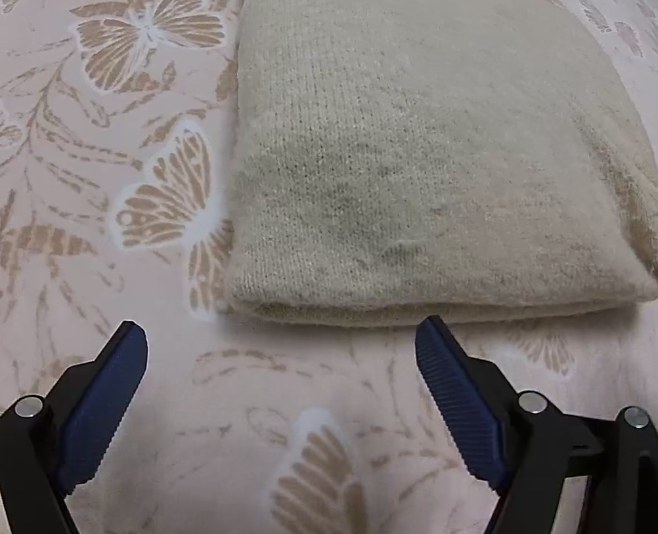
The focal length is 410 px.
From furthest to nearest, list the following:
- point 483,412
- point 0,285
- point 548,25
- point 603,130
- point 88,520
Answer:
point 548,25 → point 603,130 → point 0,285 → point 88,520 → point 483,412

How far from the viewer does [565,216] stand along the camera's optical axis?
16.1 centimetres

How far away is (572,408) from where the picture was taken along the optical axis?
187 millimetres

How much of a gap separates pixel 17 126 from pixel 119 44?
0.10m

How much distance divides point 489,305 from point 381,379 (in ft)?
0.19

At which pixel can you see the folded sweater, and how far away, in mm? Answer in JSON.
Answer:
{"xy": [423, 152], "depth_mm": 152}

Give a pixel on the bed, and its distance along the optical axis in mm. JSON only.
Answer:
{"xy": [17, 179], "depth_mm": 183}

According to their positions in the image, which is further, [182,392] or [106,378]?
[182,392]

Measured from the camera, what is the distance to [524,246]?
0.15m

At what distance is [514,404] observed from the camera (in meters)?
0.08

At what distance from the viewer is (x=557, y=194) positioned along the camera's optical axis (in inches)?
6.45

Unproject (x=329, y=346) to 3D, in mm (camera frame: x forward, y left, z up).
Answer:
(183, -1, -36)

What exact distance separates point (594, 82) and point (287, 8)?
0.647 feet

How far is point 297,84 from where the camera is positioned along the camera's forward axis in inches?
5.91

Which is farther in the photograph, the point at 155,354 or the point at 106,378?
the point at 155,354

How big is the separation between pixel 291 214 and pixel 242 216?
0.064 ft

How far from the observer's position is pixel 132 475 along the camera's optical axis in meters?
0.15

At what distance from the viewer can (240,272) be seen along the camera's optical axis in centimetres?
14.6

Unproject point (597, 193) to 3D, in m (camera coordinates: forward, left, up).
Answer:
(0.171, -0.139, 0.032)
